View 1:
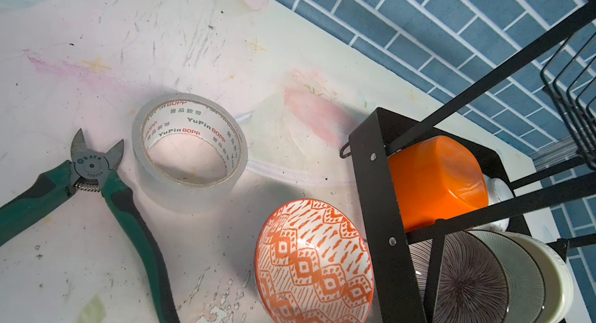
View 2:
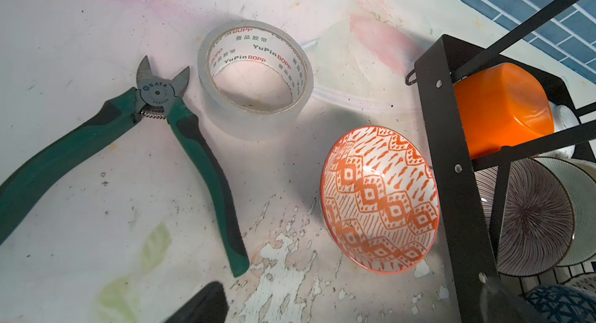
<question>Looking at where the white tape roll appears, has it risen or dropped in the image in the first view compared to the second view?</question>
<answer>Dropped.</answer>
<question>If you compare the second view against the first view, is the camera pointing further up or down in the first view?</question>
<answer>Up.</answer>
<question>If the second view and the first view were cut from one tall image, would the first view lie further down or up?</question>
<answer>Up.</answer>
